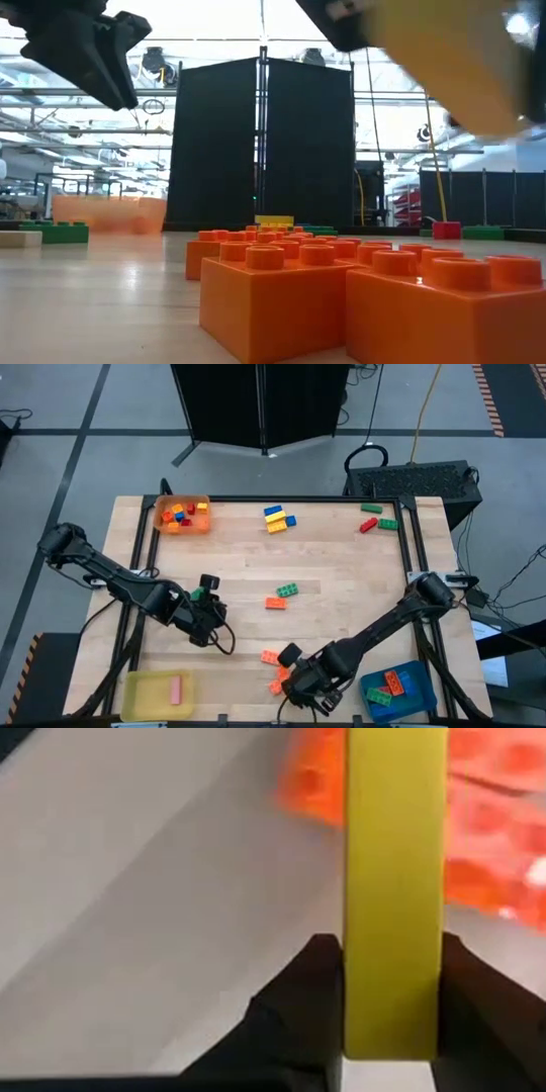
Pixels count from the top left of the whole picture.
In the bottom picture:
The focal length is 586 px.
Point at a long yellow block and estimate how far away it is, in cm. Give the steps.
Pixel: (401, 801)
Edges: (344, 806), (445, 808)
Span in the image = sqrt((445 - 344)^2 + (808 - 806)^2) = 101 px
Physical span: about 1.5 cm
Distance from the camera = focal length * physical span / span in the image = 586 * 1.5 / 101 = 8.7 cm
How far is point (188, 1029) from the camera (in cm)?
17.0
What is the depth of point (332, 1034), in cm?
6.9
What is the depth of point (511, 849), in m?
0.153
